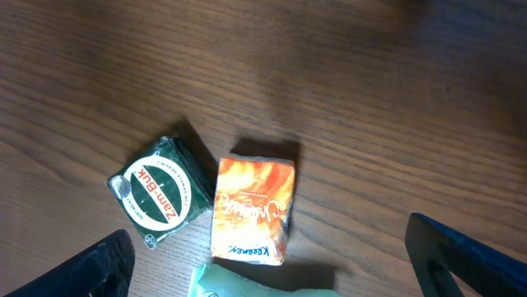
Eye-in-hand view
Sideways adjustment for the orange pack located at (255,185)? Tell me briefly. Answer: Something like 4 mm left.
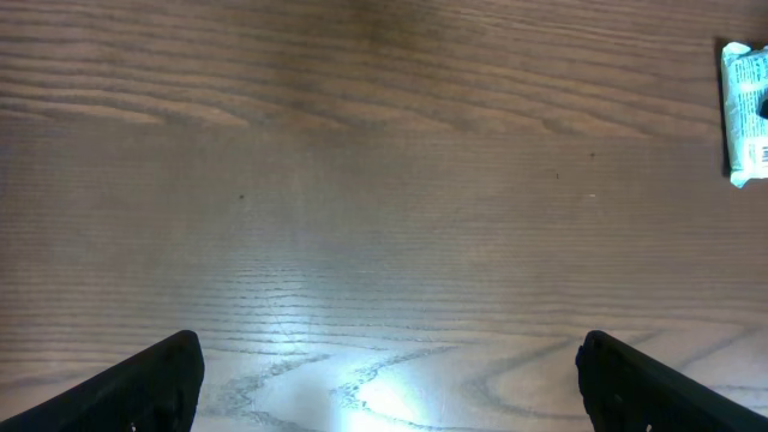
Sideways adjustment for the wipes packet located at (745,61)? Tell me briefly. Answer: Something like 323 mm right.
